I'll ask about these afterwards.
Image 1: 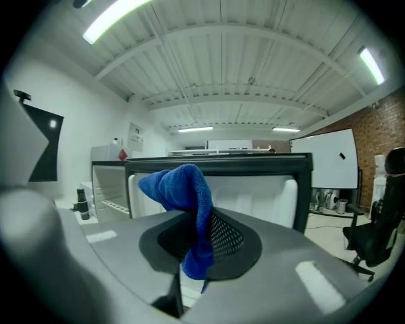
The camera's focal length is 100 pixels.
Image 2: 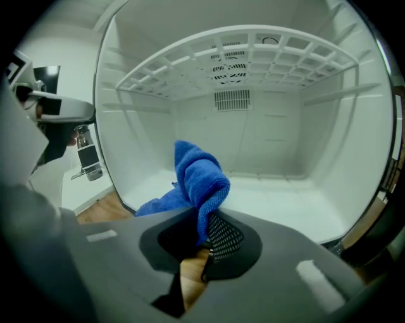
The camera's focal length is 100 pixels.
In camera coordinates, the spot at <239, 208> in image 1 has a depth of 14 cm.
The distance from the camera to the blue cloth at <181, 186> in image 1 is 9 cm.
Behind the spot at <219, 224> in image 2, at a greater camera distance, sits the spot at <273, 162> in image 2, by 15 cm.
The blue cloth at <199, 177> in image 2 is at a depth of 10 cm.
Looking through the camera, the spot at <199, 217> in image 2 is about 9 cm away.
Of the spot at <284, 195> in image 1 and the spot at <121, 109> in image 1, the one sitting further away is the spot at <121, 109> in image 1.
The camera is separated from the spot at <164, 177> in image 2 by 22 cm.
